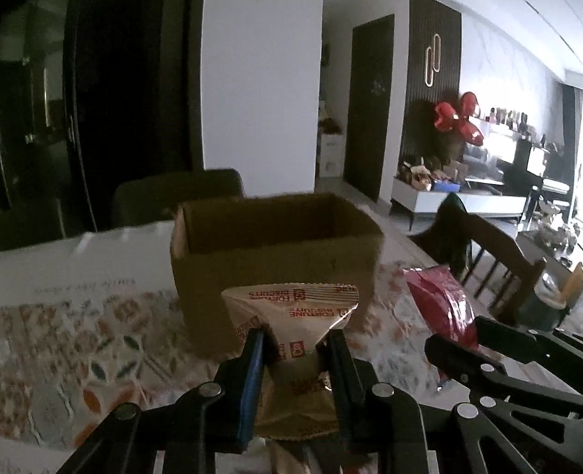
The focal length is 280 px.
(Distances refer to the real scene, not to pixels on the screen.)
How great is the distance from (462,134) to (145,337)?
2761 mm

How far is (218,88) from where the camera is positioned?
1198 mm

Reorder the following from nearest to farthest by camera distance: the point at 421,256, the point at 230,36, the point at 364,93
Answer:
the point at 421,256 → the point at 230,36 → the point at 364,93

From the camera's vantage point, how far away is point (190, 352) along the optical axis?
0.327m

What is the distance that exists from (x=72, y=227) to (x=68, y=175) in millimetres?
338

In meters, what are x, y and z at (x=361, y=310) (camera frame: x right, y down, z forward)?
(0.089, 0.093, 0.345)

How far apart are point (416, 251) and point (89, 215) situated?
65.98 inches

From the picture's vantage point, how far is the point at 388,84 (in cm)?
244.2

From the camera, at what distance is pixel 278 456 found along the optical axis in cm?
19.8

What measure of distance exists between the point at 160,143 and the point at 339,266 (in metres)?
1.426

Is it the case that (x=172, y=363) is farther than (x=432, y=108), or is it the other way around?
(x=432, y=108)

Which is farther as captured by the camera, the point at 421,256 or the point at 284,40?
the point at 284,40

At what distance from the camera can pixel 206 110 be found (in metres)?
1.232

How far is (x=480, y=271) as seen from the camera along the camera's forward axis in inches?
24.48

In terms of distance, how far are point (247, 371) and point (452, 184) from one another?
2645 millimetres

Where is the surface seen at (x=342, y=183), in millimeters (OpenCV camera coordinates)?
(648, -686, 3529)

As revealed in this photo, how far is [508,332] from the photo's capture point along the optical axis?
0.130 meters

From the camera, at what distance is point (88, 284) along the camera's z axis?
17.33 inches

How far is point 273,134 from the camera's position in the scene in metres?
1.384

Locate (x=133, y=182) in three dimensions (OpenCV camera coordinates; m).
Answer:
(-0.421, -0.156, 0.668)

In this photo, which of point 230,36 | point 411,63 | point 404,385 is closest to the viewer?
point 404,385

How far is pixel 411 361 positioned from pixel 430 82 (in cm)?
262.0

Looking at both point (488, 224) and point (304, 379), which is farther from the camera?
point (488, 224)
